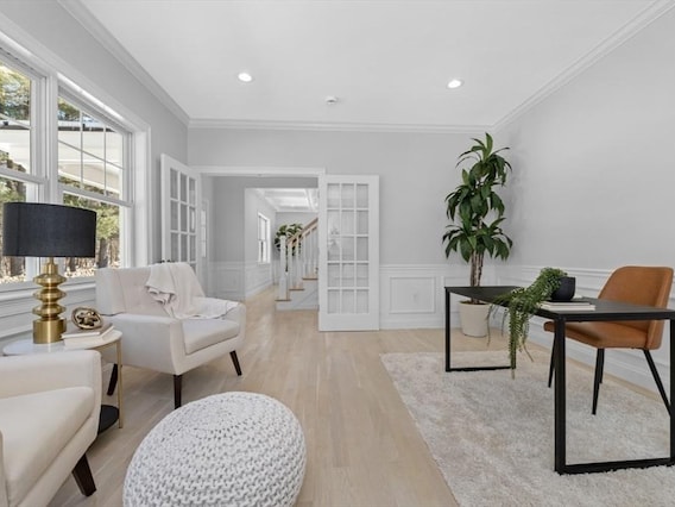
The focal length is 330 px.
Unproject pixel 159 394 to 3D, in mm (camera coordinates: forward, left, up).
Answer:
(2266, 1217, -965)

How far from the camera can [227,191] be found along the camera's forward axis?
651cm

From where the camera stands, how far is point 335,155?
413cm

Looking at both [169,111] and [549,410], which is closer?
[549,410]

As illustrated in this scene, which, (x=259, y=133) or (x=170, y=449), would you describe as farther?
(x=259, y=133)

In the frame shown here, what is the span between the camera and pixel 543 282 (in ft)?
5.43

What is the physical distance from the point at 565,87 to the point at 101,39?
388 centimetres

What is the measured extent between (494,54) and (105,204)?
11.5 ft

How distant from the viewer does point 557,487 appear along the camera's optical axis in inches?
52.2

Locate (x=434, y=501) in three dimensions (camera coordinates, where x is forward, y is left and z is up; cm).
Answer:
(128, -38, -97)

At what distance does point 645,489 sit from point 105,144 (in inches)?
159

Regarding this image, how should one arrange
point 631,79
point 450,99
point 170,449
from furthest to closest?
point 450,99, point 631,79, point 170,449

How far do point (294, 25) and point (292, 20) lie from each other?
0.05m

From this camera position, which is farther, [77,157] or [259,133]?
[259,133]

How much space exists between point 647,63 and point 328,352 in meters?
3.34

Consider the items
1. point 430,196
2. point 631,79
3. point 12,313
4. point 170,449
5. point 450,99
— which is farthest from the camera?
point 430,196

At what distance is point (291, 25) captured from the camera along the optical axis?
2.35 metres

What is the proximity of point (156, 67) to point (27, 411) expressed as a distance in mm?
2874

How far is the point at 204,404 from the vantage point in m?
1.30

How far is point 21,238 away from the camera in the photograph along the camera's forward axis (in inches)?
57.2

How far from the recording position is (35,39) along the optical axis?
1911 millimetres

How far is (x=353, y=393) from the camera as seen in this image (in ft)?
7.40

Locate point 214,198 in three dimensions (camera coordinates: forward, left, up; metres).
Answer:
(6.48, 2.41, 1.09)
